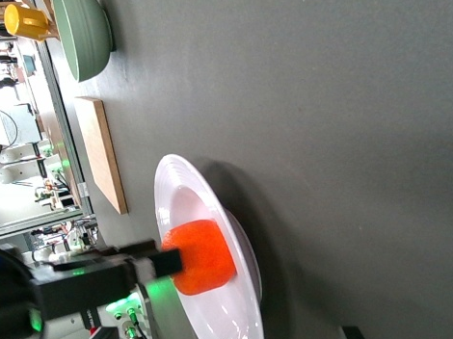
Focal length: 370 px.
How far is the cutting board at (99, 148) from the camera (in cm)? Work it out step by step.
Real size ≈ 24.1 cm
Opposite edges: (87, 98), (114, 208)
Size in the image = sqrt((114 - 87)^2 + (208 - 98)^2) = 113 px
Depth = focal length * real size / size in the image = 370 * 24.1 / 113 = 78.9 cm
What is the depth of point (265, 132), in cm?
24.5
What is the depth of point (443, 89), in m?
0.135
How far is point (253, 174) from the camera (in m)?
0.272
